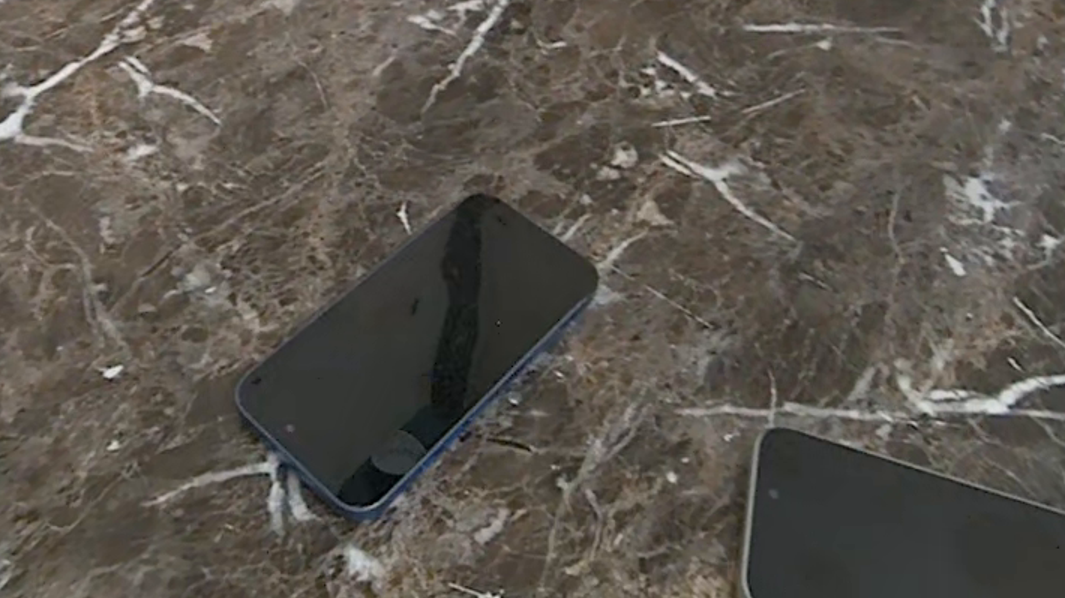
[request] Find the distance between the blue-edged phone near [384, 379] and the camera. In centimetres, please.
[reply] Maybe 37.7 centimetres.
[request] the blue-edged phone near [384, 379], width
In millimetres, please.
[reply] Around 70 millimetres, I'd say.
